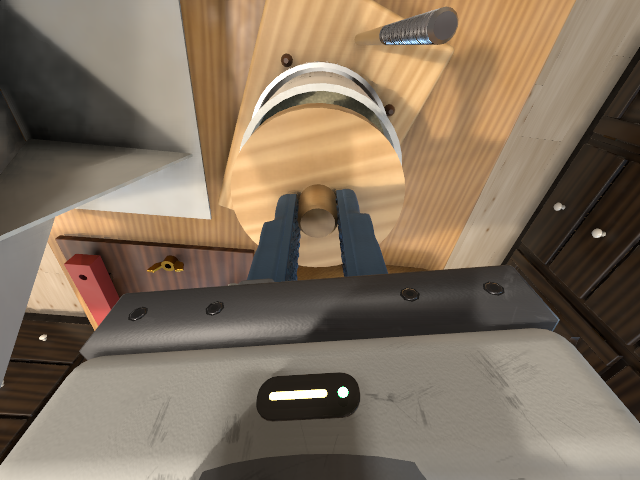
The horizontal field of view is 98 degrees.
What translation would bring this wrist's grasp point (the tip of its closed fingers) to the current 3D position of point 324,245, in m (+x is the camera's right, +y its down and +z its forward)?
(0.004, 0.023, 0.022)

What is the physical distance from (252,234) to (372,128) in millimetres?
95

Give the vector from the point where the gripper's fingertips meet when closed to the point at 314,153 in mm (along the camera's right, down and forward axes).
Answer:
(-2, -27, -13)

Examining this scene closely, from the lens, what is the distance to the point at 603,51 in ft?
3.25

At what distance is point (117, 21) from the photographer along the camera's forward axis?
0.25 meters

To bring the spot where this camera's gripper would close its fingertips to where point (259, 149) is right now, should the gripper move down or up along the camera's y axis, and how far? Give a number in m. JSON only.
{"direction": "up", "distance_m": 0.029}

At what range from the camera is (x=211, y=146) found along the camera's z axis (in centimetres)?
31.4

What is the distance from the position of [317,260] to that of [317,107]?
9.6 centimetres

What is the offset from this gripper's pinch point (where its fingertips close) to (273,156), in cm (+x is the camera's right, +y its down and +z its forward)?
(-2.4, -2.6, -1.2)

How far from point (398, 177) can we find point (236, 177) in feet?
0.30

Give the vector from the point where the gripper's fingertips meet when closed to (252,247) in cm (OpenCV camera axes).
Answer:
(-9.4, 3.0, 23.2)

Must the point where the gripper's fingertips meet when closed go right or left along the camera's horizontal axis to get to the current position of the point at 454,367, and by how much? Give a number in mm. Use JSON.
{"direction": "right", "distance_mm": 27}

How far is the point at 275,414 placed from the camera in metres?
0.05

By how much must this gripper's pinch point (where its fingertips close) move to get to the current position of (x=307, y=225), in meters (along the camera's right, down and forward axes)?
(-0.005, 0.012, -0.017)

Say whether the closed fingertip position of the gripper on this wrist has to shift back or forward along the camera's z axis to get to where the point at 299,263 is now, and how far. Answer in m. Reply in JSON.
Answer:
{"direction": "forward", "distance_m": 0.030}

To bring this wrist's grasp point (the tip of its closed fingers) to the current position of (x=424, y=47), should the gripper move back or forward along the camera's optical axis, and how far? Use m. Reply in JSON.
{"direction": "forward", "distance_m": 0.074}

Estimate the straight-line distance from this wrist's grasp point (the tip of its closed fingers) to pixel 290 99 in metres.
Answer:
0.09

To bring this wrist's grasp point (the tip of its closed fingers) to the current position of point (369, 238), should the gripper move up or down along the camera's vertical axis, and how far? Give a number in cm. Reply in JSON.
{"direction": "down", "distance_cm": 1.9}

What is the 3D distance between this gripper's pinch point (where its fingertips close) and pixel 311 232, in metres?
0.02

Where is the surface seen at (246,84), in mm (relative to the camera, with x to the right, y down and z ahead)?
(-67, -141, 254)
